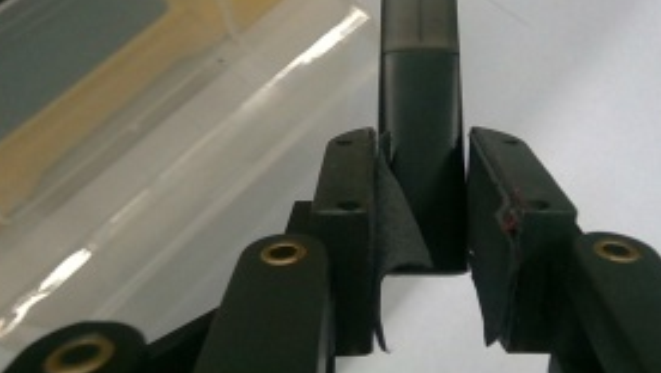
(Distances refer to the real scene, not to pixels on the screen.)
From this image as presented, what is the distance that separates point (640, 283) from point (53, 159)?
0.222m

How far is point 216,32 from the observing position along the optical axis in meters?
0.238

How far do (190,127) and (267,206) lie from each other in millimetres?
54

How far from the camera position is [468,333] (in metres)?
0.202

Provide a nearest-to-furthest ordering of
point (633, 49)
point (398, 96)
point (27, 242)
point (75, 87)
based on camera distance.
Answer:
1. point (398, 96)
2. point (75, 87)
3. point (27, 242)
4. point (633, 49)

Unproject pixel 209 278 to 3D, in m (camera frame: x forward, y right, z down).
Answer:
(0.218, -0.049, 0.038)

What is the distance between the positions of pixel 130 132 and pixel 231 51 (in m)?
0.060

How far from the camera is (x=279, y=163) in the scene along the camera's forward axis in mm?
236

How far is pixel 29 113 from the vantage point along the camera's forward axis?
0.190 m

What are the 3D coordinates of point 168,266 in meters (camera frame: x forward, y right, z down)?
(0.221, -0.065, 0.033)

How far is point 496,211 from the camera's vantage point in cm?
9.0

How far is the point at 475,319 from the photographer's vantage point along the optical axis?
8.03 inches

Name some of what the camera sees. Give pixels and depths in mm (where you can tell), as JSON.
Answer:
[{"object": "clear drawer", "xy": [68, 99]}, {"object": "small black rectangular block", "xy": [420, 75], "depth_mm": 125}]

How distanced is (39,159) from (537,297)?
0.200m

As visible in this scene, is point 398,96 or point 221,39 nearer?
point 398,96

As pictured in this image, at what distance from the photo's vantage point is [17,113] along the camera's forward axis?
0.606 feet

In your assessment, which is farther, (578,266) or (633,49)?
(633,49)

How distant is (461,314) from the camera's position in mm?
205
